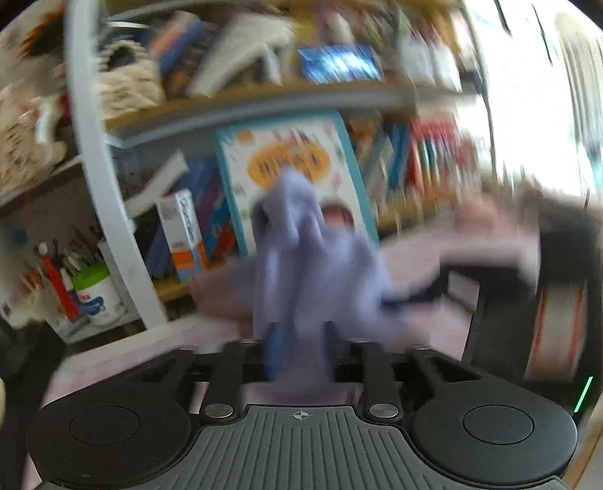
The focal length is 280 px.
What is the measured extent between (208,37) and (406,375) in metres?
0.555

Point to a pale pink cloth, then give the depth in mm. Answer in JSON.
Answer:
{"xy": [470, 242], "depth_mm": 443}

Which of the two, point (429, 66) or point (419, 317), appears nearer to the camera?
point (419, 317)

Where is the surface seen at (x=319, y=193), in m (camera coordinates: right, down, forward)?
(0.030, -0.113, 0.476)

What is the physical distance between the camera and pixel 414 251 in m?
0.460

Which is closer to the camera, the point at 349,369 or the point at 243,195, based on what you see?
the point at 349,369

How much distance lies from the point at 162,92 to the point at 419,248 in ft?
1.645

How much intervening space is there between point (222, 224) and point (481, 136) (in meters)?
0.779

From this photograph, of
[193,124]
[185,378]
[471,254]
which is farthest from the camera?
[193,124]

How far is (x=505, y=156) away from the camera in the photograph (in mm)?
642

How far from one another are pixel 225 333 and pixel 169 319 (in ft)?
0.445

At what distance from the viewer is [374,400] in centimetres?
6.3

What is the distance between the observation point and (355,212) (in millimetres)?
493

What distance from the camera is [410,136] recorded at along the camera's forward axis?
61.4 cm

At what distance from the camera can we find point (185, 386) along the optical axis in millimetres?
70

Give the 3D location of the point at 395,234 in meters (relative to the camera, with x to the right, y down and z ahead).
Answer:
(0.185, -0.050, 0.538)

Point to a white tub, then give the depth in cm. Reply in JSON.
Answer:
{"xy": [98, 297], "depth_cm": 40.7}

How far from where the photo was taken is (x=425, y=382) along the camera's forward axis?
0.070 metres

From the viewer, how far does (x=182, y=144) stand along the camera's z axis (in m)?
0.515

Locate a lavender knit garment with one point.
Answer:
(298, 249)
